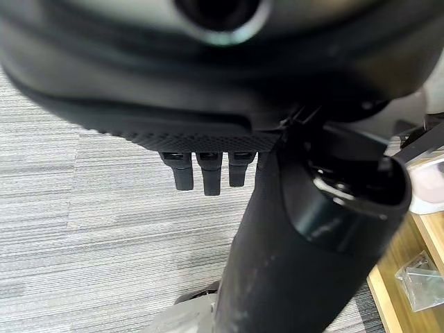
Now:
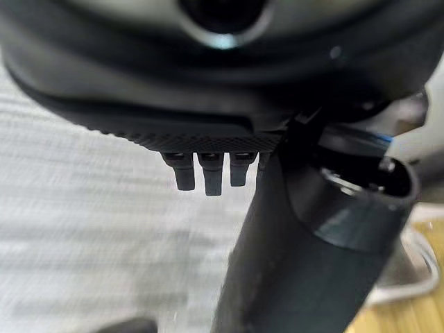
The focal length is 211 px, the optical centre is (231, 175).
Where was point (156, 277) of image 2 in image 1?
hidden
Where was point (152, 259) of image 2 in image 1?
hidden
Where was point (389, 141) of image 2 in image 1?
on the gripper
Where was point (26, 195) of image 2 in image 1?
[158, 181]
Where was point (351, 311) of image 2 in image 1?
on the gripper
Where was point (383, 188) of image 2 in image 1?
on the gripper
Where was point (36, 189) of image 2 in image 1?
[163, 176]
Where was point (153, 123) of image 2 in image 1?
on the gripper
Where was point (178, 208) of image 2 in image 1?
hidden
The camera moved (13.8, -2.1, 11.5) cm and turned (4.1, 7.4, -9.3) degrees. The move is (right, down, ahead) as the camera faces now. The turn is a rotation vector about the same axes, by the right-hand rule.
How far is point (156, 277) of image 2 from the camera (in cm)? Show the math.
In image 1: hidden, so can't triangulate
Depth by eye ≈ 44.4 cm
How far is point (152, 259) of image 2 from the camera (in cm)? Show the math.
In image 1: hidden, so can't triangulate
Depth by eye ≈ 45.1 cm
